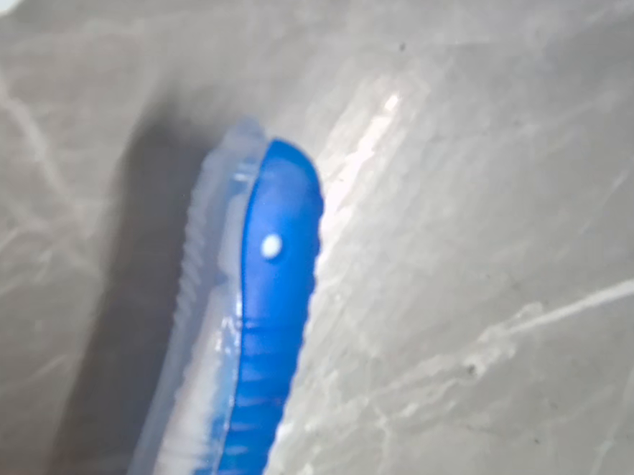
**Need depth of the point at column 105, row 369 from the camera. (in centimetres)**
In this image, the depth of the point at column 105, row 369 is roughly 8.5 centimetres.

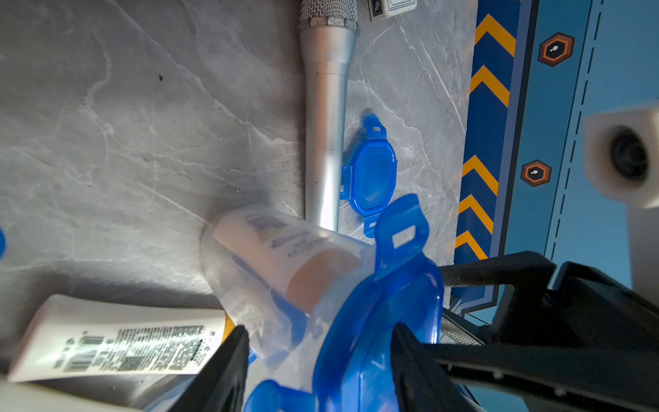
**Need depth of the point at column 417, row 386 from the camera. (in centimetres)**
In this image, the depth of the point at column 417, row 386 is roughly 7.7 centimetres.

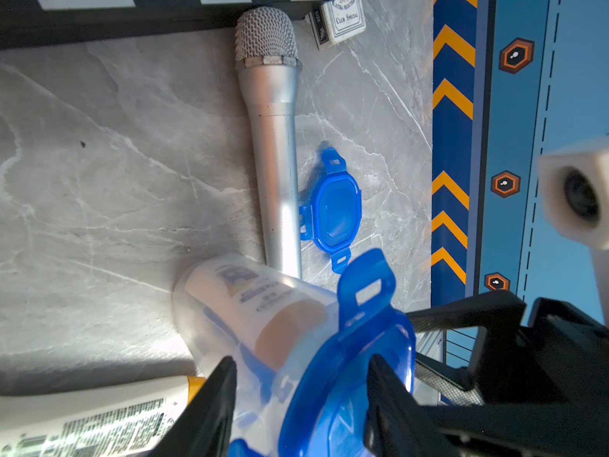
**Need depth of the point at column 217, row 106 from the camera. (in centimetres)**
In this image, the depth of the point at column 217, row 106 is roughly 19.1 centimetres.

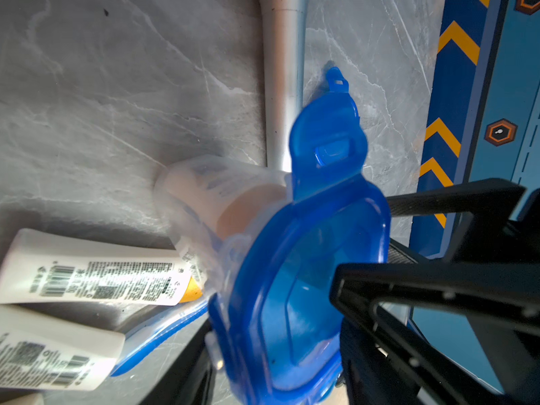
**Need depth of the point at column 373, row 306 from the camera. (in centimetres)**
In this image, the depth of the point at column 373, row 306 is roughly 7.3 centimetres.

